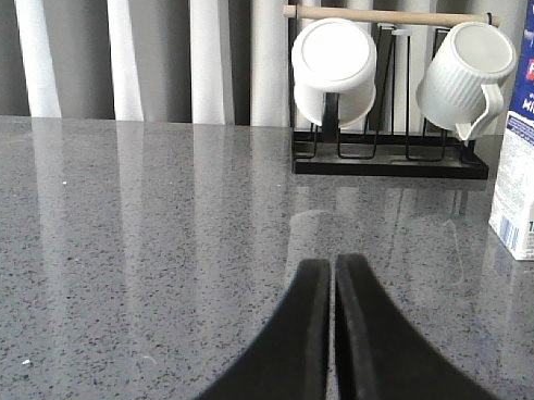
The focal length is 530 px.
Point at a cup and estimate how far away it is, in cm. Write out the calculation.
Pixel: (458, 94)
Opposite edges: (442, 127), (497, 31)
Span in pixels = √((497 − 442)² + (127 − 31)²) = 111 px
Real span ≈ 11.7 cm
Distance = focal length × real span ÷ span in pixels = 530 × 11.7 ÷ 111 = 55.9 cm
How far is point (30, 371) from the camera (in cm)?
29.0
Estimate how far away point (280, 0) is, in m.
0.72
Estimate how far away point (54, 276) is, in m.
0.38
